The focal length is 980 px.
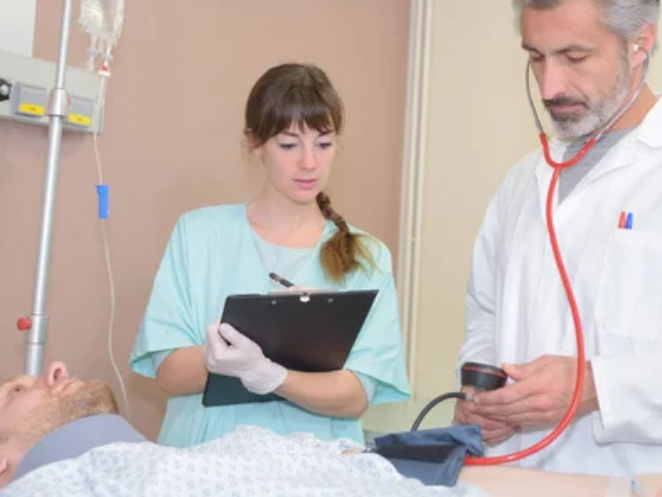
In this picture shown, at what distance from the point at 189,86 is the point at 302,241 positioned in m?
0.77

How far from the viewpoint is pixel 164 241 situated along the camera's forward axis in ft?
8.39

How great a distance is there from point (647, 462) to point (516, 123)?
1.83 metres

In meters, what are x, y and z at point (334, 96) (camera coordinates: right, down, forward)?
(0.01, -0.30, 1.96)

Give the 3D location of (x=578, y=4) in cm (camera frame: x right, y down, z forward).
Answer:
(38, -37, 150)

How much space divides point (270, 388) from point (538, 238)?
532mm

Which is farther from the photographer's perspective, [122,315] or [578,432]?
[122,315]

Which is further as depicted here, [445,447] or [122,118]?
[122,118]

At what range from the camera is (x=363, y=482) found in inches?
49.2

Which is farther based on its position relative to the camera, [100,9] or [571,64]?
[100,9]

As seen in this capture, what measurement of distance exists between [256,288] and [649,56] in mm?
872

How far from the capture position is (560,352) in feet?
5.20

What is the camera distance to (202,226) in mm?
1985

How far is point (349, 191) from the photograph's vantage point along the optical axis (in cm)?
318

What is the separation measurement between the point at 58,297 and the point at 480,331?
40.6 inches

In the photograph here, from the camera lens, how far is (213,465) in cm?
124

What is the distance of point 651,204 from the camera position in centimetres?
155

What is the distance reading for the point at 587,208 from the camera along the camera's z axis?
1.62 meters

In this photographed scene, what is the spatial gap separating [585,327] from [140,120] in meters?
1.34

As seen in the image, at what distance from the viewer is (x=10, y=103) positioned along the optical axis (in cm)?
211

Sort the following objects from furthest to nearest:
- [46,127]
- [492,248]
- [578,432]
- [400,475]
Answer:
[46,127] > [492,248] > [578,432] > [400,475]

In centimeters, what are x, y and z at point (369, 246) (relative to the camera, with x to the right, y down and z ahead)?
(8, 0, 204)

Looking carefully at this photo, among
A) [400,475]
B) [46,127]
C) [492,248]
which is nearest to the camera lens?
[400,475]
